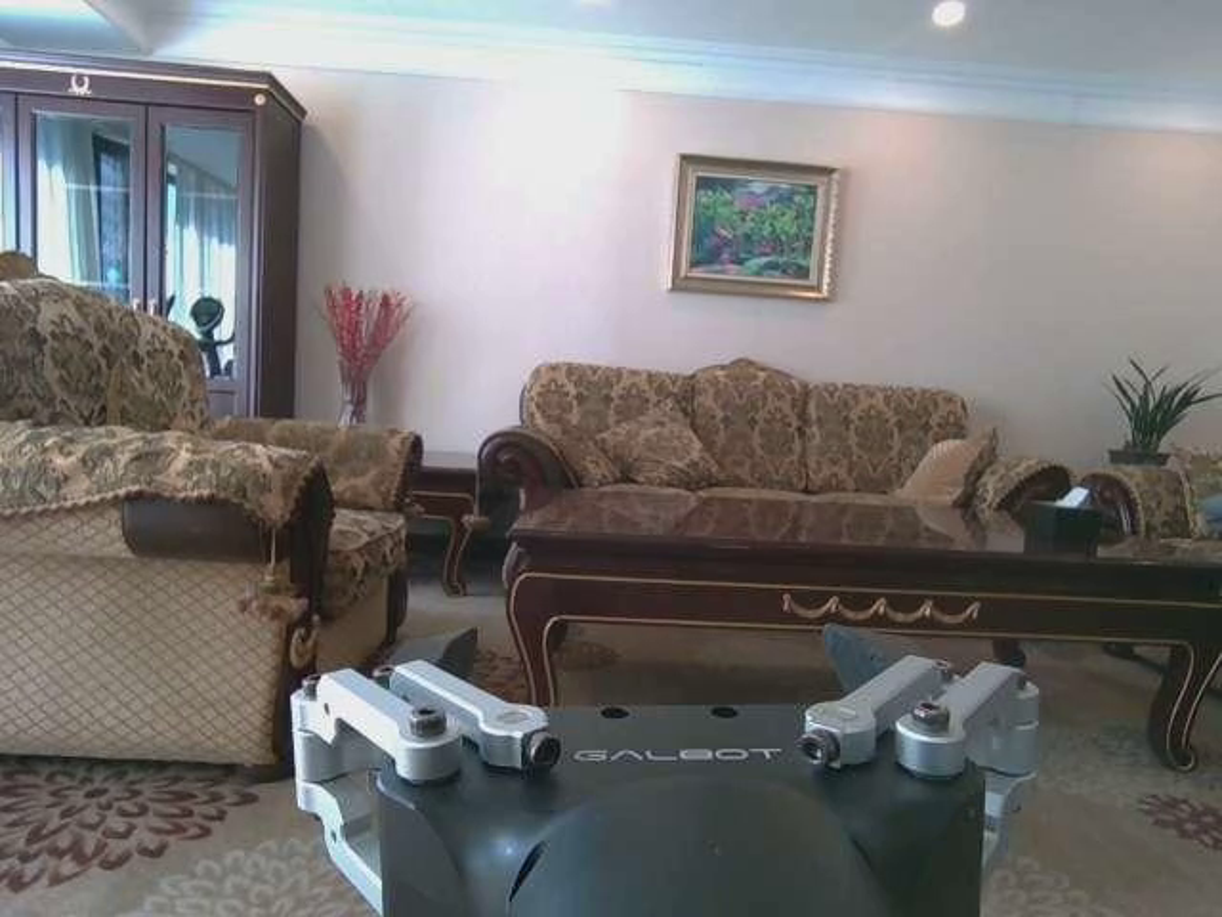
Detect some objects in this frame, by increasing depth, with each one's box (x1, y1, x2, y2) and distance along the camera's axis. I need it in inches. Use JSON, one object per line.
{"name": "patterned sofa", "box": [0, 279, 420, 766], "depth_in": 56.8}
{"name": "floral carpet", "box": [0, 596, 1222, 917], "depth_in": 58.6}
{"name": "patterned cushion", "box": [0, 279, 206, 430], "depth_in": 65.4}
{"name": "patterned cushion", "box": [323, 508, 407, 617], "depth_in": 69.6}
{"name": "dark tissue box", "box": [1022, 501, 1102, 556], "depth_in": 74.8}
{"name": "patterned sofa", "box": [1081, 451, 1222, 562], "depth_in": 99.7}
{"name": "wooden side table", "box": [412, 449, 489, 596], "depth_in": 113.6}
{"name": "dark wooden cabinet", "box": [0, 52, 304, 416], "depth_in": 125.9}
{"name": "patterned cushion", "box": [596, 403, 720, 489], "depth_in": 126.0}
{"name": "patterned cushion", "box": [521, 363, 691, 437], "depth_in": 133.4}
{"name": "patterned cushion", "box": [806, 384, 968, 493], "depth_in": 134.9}
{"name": "patterned sofa", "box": [479, 359, 1071, 516], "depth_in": 135.4}
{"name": "patterned cushion", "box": [691, 359, 808, 491], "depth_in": 135.5}
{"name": "glass vase", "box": [338, 376, 369, 426], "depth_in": 137.0}
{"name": "red flower bouquet", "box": [325, 285, 414, 424], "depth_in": 138.1}
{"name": "green potted plant", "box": [1109, 357, 1222, 466], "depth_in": 139.5}
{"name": "framed painting", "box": [670, 155, 840, 300], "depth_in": 144.2}

